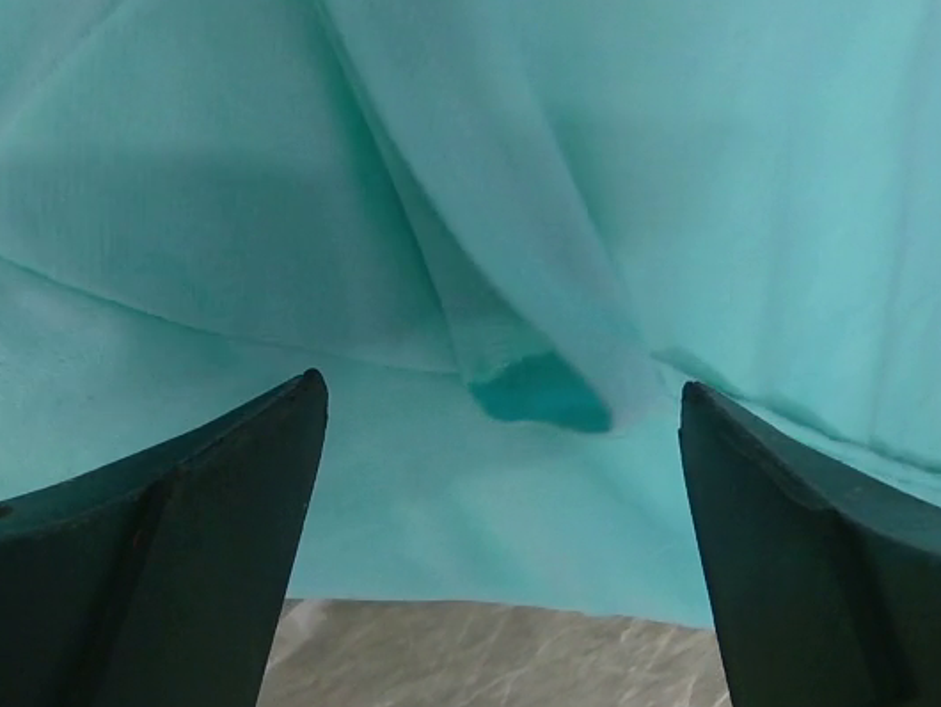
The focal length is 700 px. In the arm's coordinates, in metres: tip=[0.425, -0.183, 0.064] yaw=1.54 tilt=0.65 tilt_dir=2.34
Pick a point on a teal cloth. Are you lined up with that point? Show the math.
Teal cloth: pixel (521, 157)
Going straight down, the gripper lands at: (423, 311)
Error right in the picture ≈ 0.028 m
Error up in the picture ≈ 0.040 m
Picture right, in the arm's axes = (cos(yaw), sin(yaw)) = (cos(1.54), sin(1.54)) = (0.031, 1.000)
Picture up, in the arm's axes = (-sin(yaw), cos(yaw)) = (-1.000, 0.031)
Move = error right * picture right + error up * picture up = 0.028 * (0.031, 1.000) + 0.040 * (-1.000, 0.031) = (-0.039, 0.029) m
Target = tip + move = (0.425, -0.183) + (-0.039, 0.029) = (0.386, -0.154) m
Distance to move = sqrt((-0.039)^2 + 0.029^2) = 0.049 m
Lined up (within 0.02 m)? 0.049 >= 0.02, so no
